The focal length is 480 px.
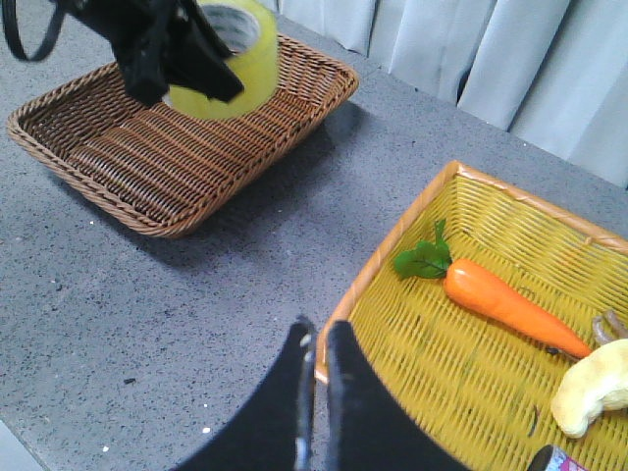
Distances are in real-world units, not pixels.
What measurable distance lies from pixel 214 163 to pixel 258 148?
5.6 cm

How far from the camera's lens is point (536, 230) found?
481 mm

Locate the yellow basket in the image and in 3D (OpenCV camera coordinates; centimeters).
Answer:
(392, 245), at (6.8, 1.8, 43.1)

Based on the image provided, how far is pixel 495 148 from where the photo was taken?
2.078 ft

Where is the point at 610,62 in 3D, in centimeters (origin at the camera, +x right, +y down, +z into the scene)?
(32.4, -18.0, 53.5)

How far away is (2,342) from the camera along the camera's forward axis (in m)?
0.41

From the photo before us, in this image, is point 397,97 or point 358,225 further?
point 397,97

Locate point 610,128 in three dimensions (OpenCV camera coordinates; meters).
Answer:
(0.346, -0.115, 0.572)

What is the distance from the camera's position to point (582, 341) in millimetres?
423

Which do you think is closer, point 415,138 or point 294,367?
point 294,367

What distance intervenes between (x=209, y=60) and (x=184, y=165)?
212mm

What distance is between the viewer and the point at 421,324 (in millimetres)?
445

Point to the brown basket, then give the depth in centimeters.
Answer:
[176,147], 55.6 centimeters

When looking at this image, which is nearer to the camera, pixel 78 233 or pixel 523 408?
pixel 523 408

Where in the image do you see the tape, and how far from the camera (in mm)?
[259, 80], 400 mm

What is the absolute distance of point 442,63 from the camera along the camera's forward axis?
642mm

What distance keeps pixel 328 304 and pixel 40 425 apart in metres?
0.25

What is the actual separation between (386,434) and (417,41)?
2.127ft

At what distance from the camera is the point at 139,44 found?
0.31m

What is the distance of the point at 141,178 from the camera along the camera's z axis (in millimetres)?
520
